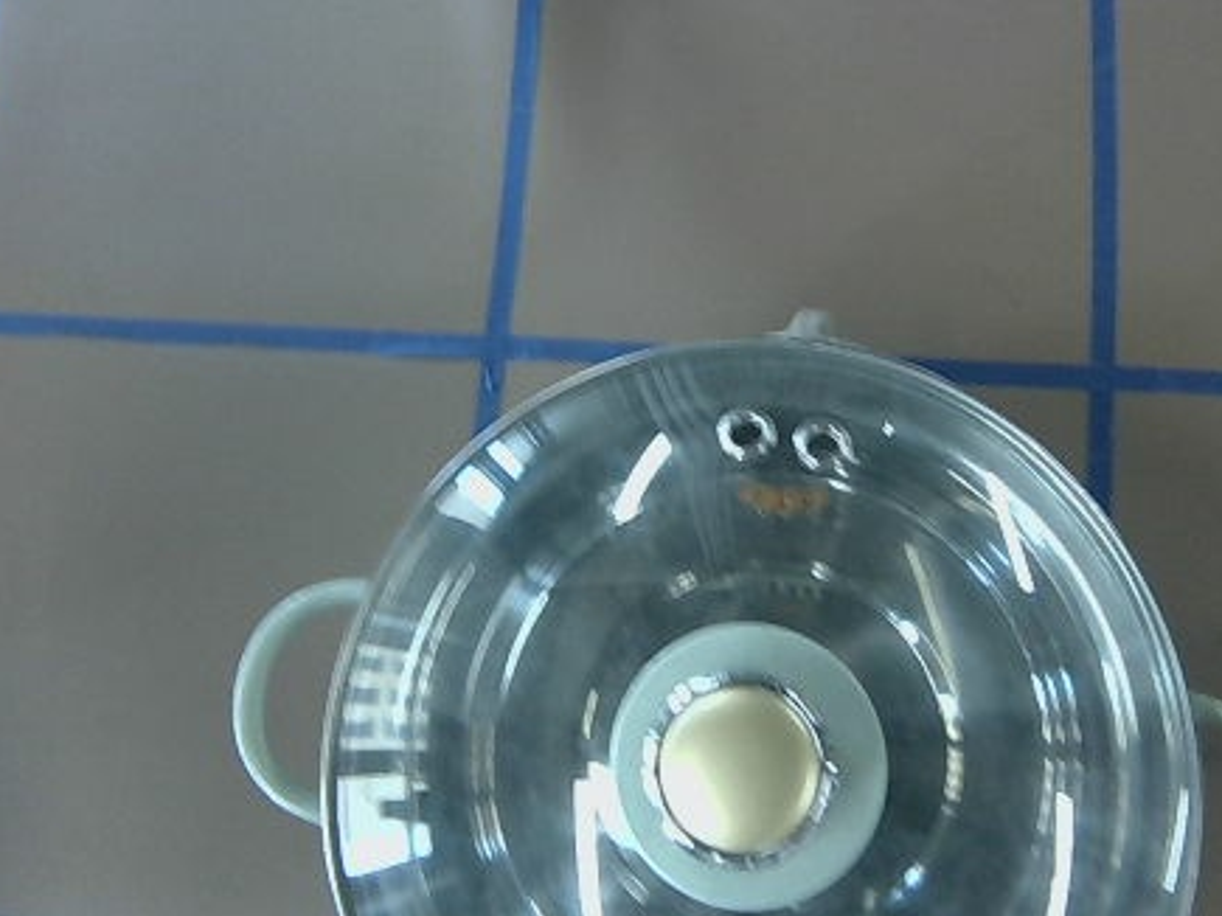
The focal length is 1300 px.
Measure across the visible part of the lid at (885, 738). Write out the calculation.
Actual size ≈ 24.8 cm
Endpoints: (329, 743), (1191, 736)
Size in pixels = √((1191 − 329)² + (743 − 736)²) = 862 px
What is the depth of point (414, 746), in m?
0.400
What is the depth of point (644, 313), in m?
0.528
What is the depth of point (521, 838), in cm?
41.2
